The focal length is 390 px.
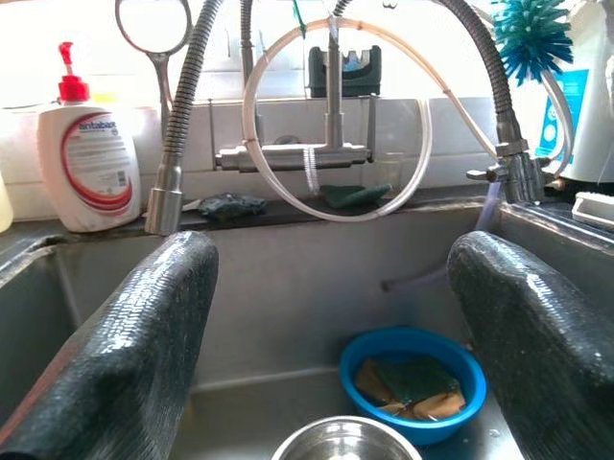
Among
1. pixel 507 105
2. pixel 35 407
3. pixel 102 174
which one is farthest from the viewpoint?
pixel 102 174

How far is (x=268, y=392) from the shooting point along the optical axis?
47.4 centimetres

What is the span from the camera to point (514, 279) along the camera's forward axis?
7.3 centimetres

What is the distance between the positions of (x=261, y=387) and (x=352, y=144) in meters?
0.324

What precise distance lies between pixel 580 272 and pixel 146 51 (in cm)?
50.2

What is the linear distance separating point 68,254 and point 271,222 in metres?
0.216

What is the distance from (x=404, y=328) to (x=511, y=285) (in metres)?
0.450

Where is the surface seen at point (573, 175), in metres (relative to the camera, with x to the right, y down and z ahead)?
(0.298, -0.060, 0.426)

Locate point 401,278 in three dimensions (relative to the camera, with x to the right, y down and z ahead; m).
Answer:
(0.118, 0.064, 0.488)

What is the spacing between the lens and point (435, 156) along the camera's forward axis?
506 mm

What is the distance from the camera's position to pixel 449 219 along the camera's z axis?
0.475m

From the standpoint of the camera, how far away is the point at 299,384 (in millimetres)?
483

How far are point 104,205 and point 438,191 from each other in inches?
16.01

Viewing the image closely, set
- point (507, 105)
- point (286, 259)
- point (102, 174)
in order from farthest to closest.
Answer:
point (286, 259) → point (102, 174) → point (507, 105)

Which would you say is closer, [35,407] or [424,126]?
[35,407]

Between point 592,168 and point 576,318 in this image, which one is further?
point 592,168

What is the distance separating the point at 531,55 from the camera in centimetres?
31.3

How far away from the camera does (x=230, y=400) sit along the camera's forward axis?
46.5cm

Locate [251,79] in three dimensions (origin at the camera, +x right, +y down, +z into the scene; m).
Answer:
(-0.061, -0.158, 0.402)

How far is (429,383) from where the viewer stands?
0.452 meters

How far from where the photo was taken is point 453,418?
0.382 meters

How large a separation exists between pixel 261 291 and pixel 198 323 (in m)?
0.380
